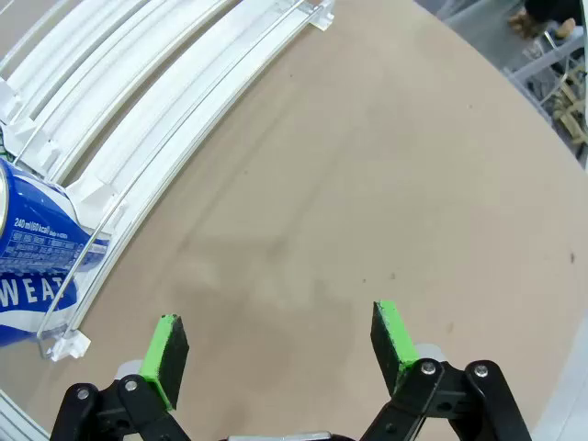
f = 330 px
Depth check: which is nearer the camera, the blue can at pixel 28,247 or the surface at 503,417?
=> surface at 503,417
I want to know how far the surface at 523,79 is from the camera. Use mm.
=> 1375
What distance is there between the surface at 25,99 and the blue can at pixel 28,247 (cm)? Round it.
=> 20
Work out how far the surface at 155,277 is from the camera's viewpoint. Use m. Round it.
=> 0.23
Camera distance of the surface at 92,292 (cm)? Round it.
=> 22
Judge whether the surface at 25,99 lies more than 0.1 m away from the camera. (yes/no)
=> yes
